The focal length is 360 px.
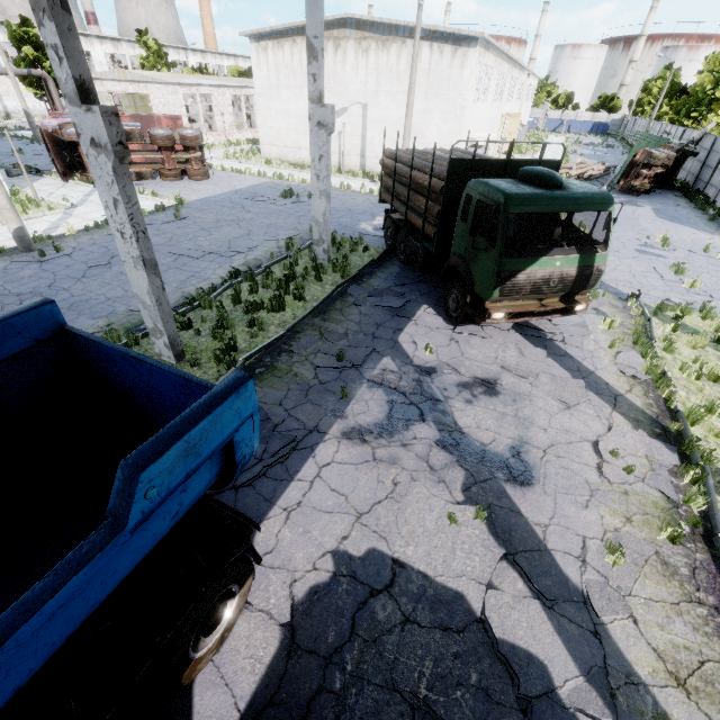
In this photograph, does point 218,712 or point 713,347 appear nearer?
point 218,712

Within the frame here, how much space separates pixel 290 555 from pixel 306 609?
72 cm

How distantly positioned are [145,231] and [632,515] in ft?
32.0

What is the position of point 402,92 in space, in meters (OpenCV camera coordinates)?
(2.77, -17.55, 23.64)

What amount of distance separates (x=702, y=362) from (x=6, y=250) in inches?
873

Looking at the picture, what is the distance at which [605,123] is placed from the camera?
70.4 meters

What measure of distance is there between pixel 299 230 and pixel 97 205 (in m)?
10.7

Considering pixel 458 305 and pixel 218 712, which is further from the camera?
pixel 458 305

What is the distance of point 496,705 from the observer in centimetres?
384

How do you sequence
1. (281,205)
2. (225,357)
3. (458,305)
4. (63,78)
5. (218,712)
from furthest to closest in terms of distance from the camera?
(281,205) > (458,305) > (225,357) > (63,78) > (218,712)

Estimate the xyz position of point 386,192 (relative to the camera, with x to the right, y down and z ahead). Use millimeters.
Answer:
(1014, -6410, 13812)

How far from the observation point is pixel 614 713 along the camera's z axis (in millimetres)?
3826

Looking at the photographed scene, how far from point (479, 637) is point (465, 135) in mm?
28002

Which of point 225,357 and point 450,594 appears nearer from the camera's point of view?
point 450,594

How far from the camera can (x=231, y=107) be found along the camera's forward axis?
3772cm

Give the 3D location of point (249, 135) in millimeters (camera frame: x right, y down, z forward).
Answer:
(-12620, -25561, 41000)

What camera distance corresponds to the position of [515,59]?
31.2m

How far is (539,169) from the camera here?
8.16 meters

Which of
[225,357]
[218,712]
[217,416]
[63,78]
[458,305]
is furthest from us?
[458,305]

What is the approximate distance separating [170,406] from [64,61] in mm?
5424

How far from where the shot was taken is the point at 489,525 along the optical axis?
5406 millimetres

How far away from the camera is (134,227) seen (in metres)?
6.50

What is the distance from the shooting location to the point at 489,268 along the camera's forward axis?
26.6 ft
